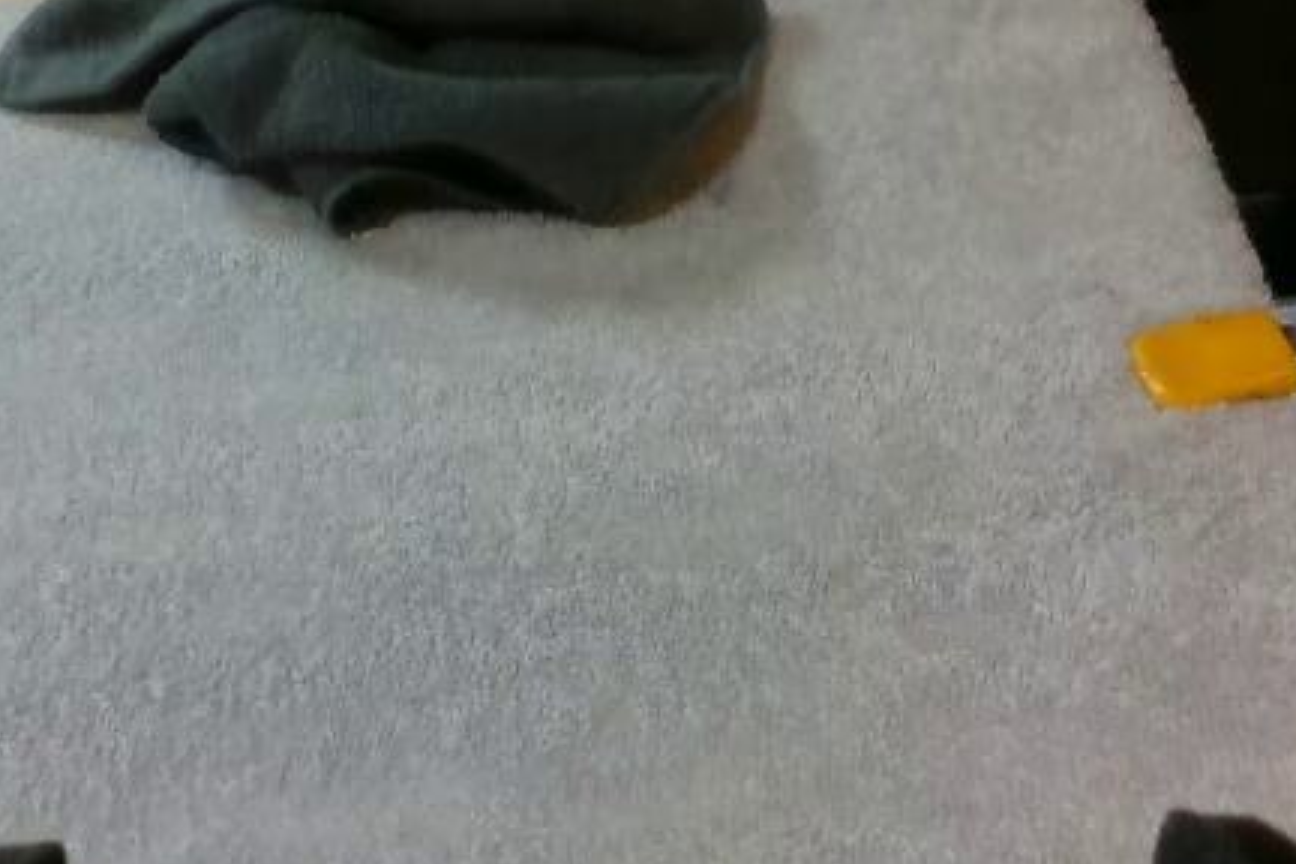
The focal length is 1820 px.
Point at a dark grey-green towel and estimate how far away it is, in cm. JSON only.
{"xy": [364, 73], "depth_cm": 52.0}
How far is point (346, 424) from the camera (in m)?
0.486
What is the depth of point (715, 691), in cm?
41.0
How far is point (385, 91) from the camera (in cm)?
51.6
